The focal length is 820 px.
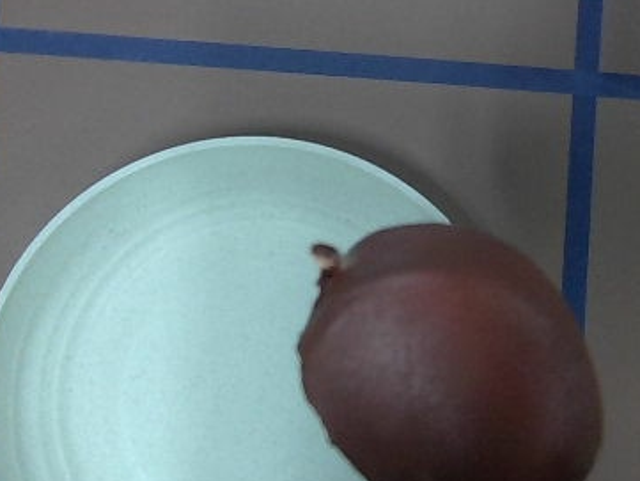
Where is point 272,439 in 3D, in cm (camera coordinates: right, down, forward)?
(-1.8, 7.7, 32.9)

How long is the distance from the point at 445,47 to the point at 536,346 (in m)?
0.20

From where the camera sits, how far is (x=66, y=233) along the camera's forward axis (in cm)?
31.4

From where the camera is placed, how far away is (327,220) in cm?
32.3

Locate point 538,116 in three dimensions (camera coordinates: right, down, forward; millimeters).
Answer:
(87, -49, 319)

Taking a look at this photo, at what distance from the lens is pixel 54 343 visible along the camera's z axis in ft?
1.08

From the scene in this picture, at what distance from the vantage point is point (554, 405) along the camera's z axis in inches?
5.47

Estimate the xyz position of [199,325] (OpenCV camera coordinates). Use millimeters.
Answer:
(-46, 33, 330)

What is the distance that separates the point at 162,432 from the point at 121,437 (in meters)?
0.02

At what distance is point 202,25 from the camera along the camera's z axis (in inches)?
12.99

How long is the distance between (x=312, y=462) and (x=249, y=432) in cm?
2.7

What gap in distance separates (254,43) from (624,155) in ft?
0.51

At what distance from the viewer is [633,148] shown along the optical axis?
1.036 ft

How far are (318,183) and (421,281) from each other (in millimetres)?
174

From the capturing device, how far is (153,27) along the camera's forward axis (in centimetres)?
33.2

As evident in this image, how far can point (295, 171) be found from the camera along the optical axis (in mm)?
312

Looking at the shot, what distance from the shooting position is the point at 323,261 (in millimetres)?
161

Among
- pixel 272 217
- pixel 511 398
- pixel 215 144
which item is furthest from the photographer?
pixel 272 217

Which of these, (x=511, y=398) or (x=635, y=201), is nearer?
(x=511, y=398)

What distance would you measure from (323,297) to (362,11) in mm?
200

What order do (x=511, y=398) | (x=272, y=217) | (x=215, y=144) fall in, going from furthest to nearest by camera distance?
(x=272, y=217) → (x=215, y=144) → (x=511, y=398)

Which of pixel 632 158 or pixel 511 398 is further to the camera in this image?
pixel 632 158

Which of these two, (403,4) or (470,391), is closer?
(470,391)
